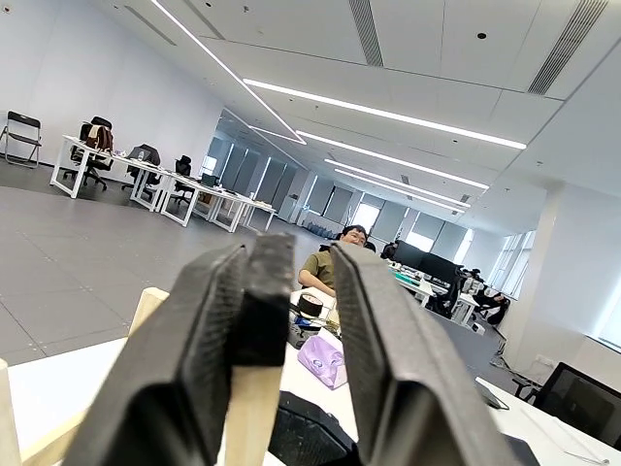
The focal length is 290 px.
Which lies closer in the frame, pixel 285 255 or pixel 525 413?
pixel 285 255

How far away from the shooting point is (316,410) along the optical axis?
14.0 cm

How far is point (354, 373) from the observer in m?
0.070

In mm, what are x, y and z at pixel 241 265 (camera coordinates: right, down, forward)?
(-19, 6, 85)

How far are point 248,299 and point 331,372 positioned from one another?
2.210 ft

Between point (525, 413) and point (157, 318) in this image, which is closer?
point (157, 318)

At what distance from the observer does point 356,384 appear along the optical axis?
0.223ft

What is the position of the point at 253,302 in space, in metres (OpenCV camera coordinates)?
(-0.013, 0.014, 0.073)

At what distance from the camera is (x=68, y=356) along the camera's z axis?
457mm

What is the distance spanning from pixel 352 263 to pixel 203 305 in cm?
3.9

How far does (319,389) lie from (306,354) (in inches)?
3.62

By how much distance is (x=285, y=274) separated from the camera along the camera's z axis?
3.19 inches

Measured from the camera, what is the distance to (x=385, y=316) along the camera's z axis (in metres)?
0.060

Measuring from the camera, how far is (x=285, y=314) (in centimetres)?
7.3

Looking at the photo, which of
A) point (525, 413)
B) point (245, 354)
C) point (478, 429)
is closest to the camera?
point (478, 429)

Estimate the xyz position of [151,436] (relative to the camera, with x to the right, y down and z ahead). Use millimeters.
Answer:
(-25, 31, 48)

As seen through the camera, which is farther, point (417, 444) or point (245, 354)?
point (245, 354)

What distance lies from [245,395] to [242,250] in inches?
1.56

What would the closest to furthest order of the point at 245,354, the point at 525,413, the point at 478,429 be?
the point at 478,429 → the point at 245,354 → the point at 525,413

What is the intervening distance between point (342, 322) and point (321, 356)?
2.191 ft

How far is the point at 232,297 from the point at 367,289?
35mm

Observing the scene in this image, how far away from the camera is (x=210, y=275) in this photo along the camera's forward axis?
7.0 centimetres

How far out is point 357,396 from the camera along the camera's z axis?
69mm
